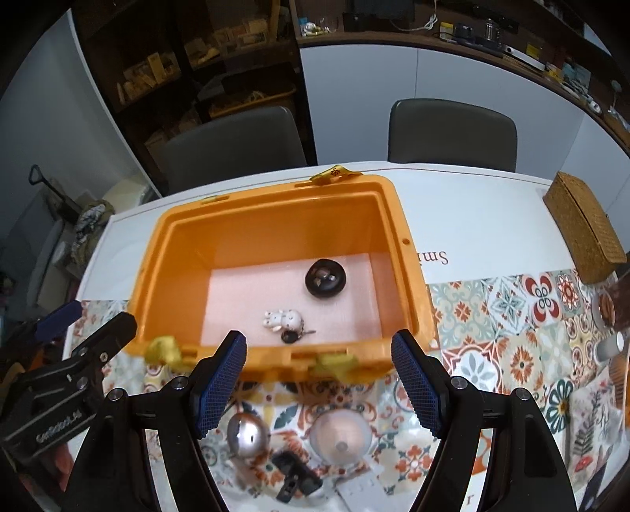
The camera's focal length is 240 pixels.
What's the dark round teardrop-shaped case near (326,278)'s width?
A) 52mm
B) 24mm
A
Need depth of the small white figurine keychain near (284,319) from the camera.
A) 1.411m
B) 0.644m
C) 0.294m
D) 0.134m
C
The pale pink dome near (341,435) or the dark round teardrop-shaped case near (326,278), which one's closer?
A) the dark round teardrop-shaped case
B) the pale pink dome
B
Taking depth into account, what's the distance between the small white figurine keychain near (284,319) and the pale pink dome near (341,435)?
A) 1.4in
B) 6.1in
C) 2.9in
B
